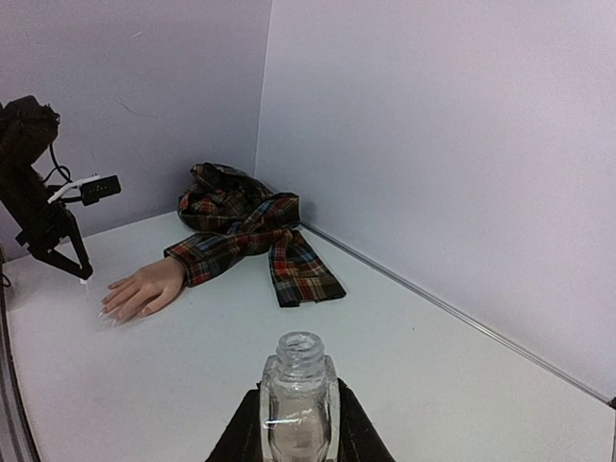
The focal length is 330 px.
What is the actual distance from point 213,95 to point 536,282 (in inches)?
33.82

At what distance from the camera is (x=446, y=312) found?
2.021 ft

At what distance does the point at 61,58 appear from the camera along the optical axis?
48.9 centimetres

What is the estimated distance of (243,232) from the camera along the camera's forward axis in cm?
71.1

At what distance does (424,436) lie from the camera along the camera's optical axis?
37.3 cm

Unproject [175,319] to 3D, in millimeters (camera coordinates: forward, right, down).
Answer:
(514, -209, 146)

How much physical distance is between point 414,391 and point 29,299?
0.686 metres

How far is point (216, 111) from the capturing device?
82.6 centimetres

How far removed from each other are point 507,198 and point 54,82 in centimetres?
91.3

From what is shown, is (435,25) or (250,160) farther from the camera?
(250,160)

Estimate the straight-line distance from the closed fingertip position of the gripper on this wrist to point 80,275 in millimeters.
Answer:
393

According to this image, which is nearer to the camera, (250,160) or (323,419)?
(323,419)

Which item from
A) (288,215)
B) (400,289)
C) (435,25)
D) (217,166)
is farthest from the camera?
(217,166)

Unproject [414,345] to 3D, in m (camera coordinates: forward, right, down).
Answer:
(0.530, 0.196, 0.197)

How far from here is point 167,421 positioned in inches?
13.91

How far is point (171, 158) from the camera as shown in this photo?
79.4 cm

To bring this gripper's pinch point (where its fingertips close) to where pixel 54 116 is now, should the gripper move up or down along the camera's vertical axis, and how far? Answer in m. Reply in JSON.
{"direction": "up", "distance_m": 0.184}

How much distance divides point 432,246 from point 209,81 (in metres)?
0.670

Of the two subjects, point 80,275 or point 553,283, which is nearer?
point 80,275

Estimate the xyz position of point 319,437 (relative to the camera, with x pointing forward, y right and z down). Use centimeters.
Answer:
(7.2, 0.5, 5.1)

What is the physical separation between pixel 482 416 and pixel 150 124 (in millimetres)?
889

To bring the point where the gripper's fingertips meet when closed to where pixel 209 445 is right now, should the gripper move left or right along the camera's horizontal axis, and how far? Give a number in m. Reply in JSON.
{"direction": "left", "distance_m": 0.114}

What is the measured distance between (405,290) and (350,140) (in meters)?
0.356

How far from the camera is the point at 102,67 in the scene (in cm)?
56.3

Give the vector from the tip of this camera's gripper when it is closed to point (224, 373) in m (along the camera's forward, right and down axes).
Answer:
(0.343, -0.111, 0.152)

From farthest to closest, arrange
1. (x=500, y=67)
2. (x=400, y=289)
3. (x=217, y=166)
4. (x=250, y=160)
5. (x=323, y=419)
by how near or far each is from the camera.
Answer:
(x=250, y=160) → (x=217, y=166) → (x=400, y=289) → (x=500, y=67) → (x=323, y=419)

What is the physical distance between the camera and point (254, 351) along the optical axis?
483mm
